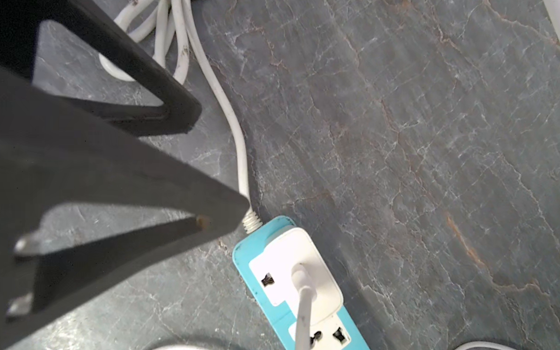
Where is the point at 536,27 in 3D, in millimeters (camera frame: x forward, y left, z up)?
(307, -254, 134)

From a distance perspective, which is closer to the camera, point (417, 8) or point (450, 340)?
point (450, 340)

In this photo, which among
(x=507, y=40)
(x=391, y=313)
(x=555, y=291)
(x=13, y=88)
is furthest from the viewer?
(x=507, y=40)

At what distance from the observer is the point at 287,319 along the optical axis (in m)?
0.196

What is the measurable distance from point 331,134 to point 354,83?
0.155 ft

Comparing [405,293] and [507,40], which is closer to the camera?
[405,293]

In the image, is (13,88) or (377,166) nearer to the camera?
(13,88)

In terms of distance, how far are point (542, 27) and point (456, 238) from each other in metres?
0.221

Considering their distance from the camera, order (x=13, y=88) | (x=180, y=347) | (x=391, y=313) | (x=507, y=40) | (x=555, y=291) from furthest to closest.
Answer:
1. (x=507, y=40)
2. (x=555, y=291)
3. (x=391, y=313)
4. (x=180, y=347)
5. (x=13, y=88)

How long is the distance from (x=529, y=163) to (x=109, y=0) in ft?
1.243

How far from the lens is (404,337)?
23.4 cm

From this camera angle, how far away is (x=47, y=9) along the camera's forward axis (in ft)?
0.329

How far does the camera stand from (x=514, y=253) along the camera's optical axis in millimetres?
261

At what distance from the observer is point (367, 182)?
0.254m

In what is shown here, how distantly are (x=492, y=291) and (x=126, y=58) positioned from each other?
30.5cm

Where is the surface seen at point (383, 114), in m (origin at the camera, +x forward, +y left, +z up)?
(0.267, -0.089, 0.047)

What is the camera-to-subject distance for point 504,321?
0.249 m

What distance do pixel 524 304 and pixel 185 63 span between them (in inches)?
13.27

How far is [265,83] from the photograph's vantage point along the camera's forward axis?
257 mm

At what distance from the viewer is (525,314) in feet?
0.828

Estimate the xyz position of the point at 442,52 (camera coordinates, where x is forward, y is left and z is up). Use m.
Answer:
(0.286, -0.149, 0.103)

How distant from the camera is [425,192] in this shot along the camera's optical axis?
25.9 centimetres

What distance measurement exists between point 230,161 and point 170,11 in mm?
119
